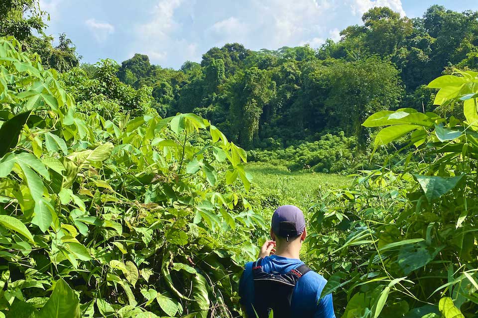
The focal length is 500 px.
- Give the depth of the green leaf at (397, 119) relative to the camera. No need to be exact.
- 176cm
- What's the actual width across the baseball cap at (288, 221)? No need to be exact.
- 18cm
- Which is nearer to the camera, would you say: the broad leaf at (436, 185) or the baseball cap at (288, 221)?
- the broad leaf
